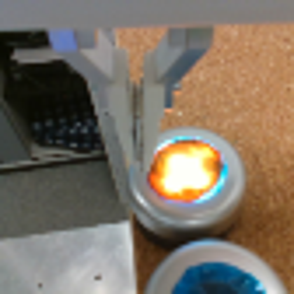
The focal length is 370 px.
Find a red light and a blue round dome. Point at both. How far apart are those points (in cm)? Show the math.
Red light: at (187, 169), depth ≈ 20.4 cm
Blue round dome: at (218, 278), depth ≈ 16.4 cm
Difference across the image ≈ 4.7 cm
Depth difference = 20.4 − 16.4 = 4.0 cm
Straight-line distance = √(difference across the image² + depth difference²) = √(4.7² + 4.0²) = 6.2 cm
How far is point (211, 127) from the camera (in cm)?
26.9
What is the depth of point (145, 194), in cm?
19.9
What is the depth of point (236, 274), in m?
0.163
